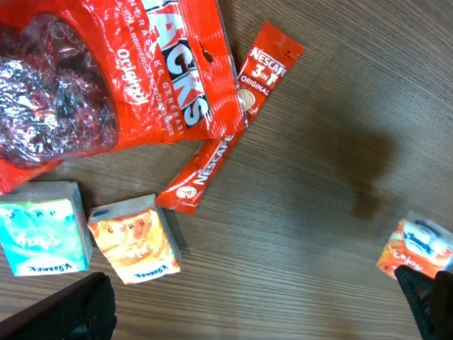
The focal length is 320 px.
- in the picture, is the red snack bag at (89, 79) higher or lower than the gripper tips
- Higher
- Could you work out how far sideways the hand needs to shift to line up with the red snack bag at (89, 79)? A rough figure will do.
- Left: 10 cm
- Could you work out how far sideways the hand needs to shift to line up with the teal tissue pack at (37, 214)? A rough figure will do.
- Left: 16 cm
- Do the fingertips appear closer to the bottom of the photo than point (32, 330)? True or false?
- False
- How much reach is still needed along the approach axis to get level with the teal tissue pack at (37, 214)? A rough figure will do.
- 11 cm
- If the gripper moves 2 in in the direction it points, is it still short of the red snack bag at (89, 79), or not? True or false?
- True
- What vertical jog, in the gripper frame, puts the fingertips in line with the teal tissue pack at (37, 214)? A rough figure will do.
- Down: 4 cm
